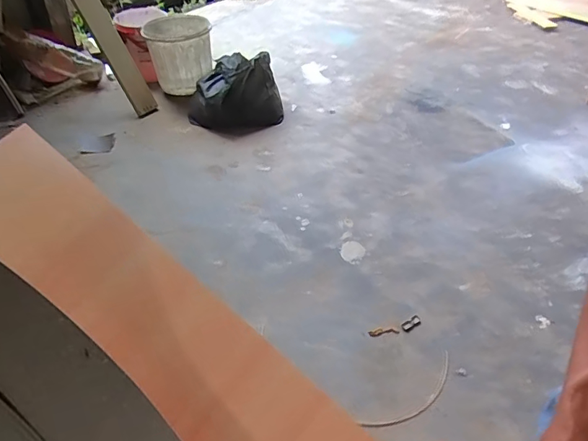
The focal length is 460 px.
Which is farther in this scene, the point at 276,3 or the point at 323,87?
the point at 276,3

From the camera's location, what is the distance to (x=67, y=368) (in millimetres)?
325

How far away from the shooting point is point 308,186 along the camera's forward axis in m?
1.16

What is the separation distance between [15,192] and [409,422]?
2.160ft

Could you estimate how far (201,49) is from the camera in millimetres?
1351

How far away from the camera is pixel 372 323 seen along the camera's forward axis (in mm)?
879

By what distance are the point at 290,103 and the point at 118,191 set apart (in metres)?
0.63

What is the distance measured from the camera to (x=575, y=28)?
1.94 metres

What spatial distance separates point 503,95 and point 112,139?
49.34 inches

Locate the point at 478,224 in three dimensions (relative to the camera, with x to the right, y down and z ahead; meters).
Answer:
(0.444, 0.010, 1.103)

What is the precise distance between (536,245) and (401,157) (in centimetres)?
41.2

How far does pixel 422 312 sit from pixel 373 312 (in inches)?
3.94

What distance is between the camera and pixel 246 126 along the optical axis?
132.2 centimetres

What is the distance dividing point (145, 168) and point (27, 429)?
0.92 metres

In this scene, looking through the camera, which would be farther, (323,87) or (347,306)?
(323,87)

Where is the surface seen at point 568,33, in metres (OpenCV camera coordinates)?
(1.137, -0.774, 1.905)

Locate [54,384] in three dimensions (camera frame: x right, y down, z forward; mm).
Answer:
(-170, 117, 324)

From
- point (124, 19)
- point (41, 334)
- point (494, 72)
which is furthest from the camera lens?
point (494, 72)

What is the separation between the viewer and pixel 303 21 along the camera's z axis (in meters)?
1.92

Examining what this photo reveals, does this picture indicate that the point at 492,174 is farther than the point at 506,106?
No

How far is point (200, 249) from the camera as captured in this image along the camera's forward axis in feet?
3.22

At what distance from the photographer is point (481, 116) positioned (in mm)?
1439

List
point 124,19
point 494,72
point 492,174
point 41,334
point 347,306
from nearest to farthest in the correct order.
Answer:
1. point 41,334
2. point 347,306
3. point 492,174
4. point 124,19
5. point 494,72
